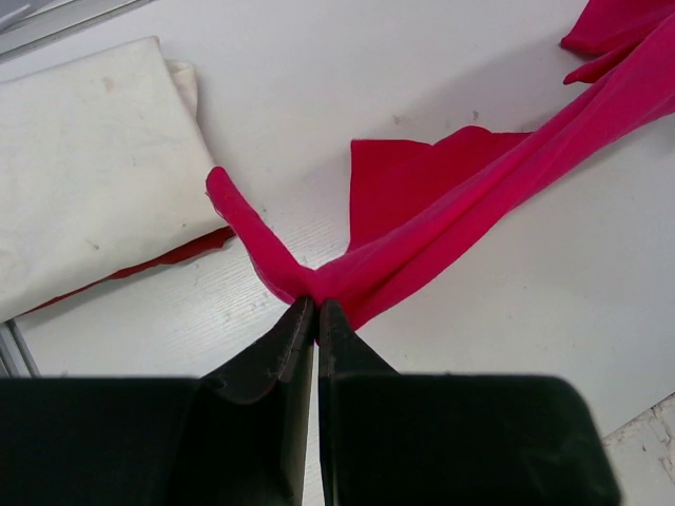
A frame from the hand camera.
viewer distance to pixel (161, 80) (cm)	40.2
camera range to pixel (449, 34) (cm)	50.9
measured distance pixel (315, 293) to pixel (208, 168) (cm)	28.9
